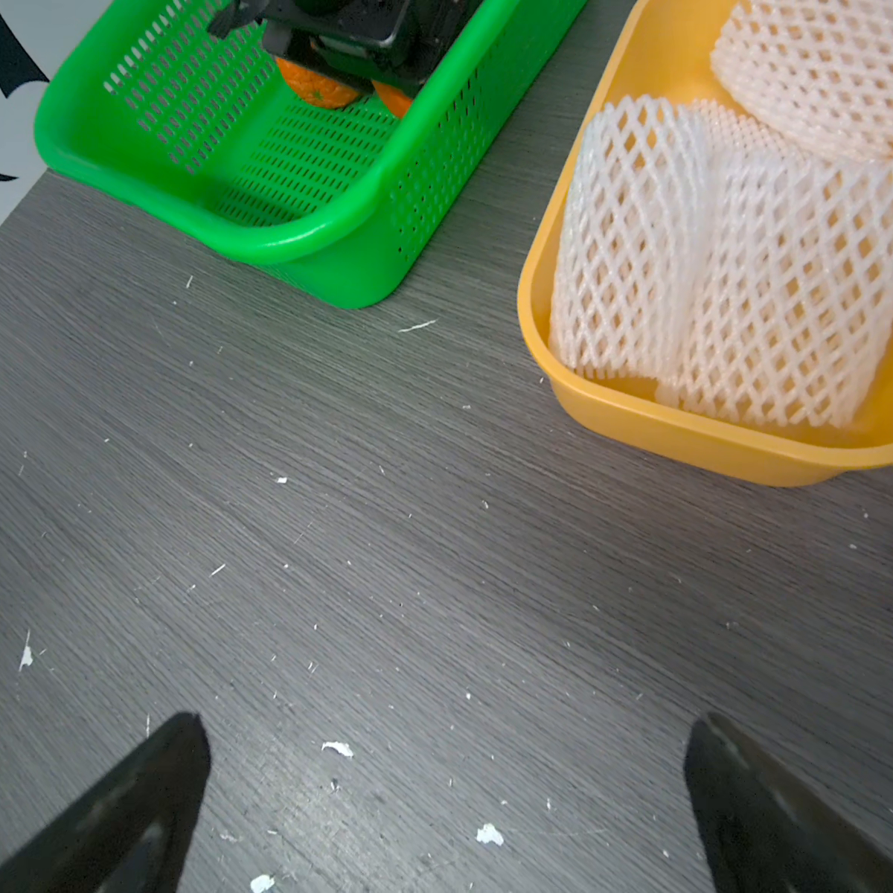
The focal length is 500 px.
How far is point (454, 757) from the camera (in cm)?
22.0
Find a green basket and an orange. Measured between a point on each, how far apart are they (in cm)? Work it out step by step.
Green basket: at (249, 153), depth ≈ 38.6 cm
Orange: at (318, 94), depth ≈ 35.8 cm
Gap across the image ≈ 6.5 cm
Depth gap = 38.6 − 35.8 = 2.8 cm
Distance = √(gap across the image² + depth gap²) = √(6.5² + 2.8²) = 7.1 cm
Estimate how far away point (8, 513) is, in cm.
33.8
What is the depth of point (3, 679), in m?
0.295
